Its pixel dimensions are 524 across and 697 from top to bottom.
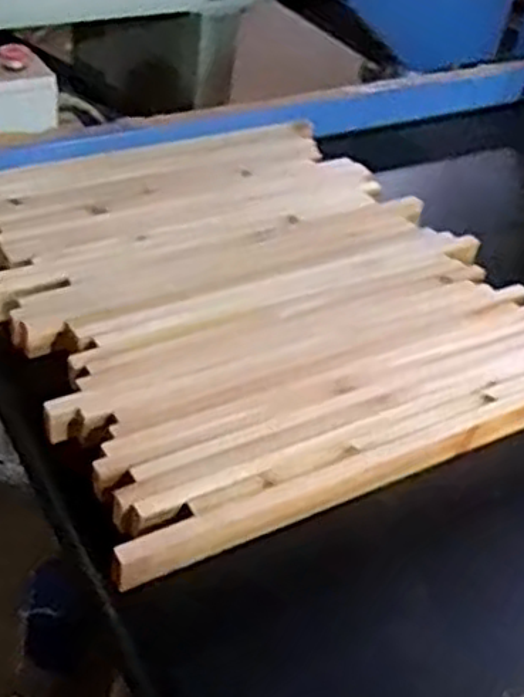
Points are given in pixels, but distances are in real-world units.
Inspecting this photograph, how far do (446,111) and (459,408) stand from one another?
71.5cm

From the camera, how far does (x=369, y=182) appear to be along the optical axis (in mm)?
1132

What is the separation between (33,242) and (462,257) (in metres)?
0.497

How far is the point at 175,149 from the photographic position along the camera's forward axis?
1.128 metres

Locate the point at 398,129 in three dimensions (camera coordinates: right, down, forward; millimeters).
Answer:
(206, -330, 1319)

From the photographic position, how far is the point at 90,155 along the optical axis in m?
1.097

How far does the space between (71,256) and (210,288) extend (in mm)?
157

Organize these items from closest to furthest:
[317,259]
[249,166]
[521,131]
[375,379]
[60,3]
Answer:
[375,379] < [317,259] < [249,166] < [521,131] < [60,3]

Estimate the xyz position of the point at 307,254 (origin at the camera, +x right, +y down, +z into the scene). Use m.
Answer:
(0.052, -0.107, 0.994)

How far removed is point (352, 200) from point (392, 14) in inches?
49.17

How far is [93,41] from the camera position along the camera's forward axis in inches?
104.70

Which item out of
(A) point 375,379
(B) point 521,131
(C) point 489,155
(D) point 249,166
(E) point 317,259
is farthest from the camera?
(B) point 521,131

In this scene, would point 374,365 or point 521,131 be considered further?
point 521,131

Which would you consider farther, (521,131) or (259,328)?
(521,131)

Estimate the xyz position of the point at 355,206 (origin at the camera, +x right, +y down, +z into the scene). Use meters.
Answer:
(0.117, -0.177, 1.088)

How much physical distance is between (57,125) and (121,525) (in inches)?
23.87

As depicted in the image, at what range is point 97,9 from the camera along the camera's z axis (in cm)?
182.6

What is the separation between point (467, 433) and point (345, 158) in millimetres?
488

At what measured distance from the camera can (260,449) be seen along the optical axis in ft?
2.488

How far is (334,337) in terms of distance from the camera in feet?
2.895

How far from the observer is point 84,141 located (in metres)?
1.111

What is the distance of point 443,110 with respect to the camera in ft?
4.525

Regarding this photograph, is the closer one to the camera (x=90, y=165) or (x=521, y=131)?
(x=90, y=165)
